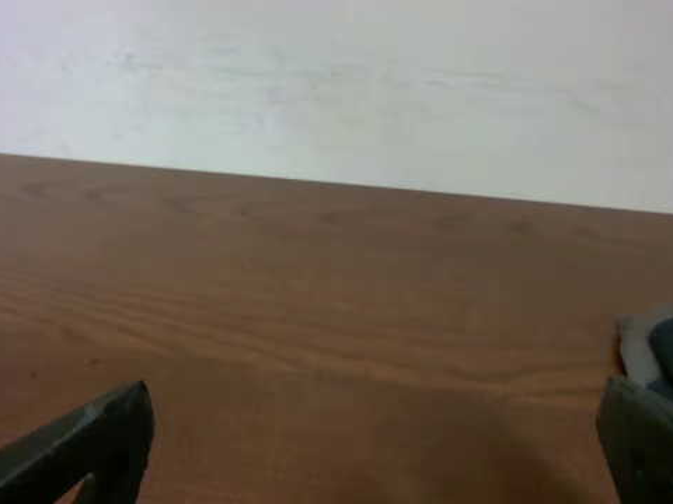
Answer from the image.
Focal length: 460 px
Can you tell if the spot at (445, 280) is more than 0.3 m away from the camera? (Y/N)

Y

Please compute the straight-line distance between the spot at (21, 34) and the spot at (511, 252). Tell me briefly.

Close to 0.665 m.

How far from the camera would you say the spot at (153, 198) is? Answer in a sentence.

It's roughly 0.586 m from the lens.

